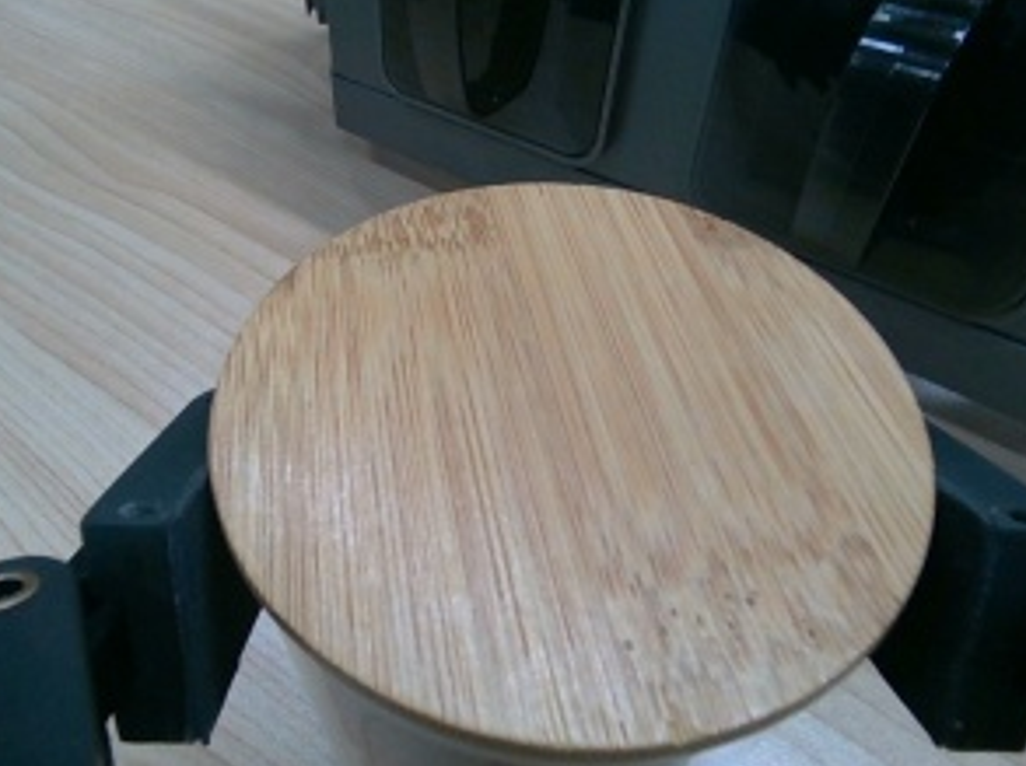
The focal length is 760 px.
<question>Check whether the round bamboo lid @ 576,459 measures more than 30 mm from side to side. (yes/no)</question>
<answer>yes</answer>
